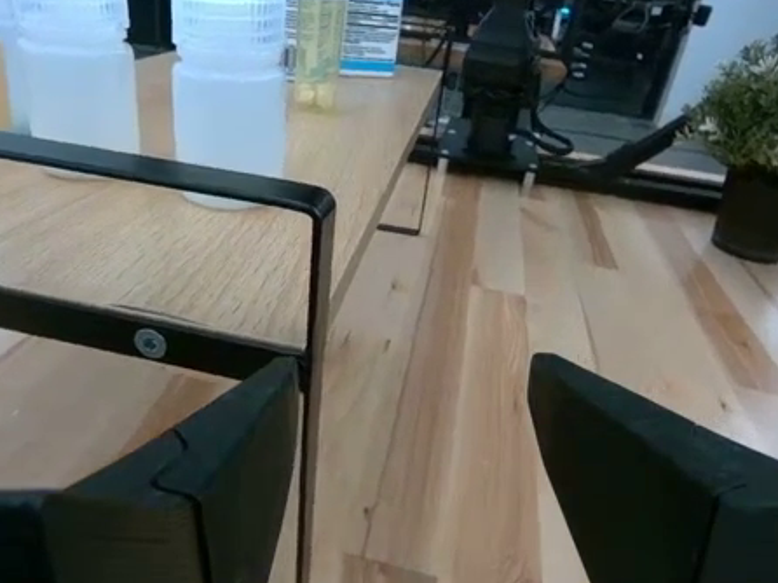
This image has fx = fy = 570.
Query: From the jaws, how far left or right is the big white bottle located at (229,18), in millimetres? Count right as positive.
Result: -45
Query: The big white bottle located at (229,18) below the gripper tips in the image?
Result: no
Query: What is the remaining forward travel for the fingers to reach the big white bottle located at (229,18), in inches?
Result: 2.6
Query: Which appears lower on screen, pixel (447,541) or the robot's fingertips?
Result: pixel (447,541)
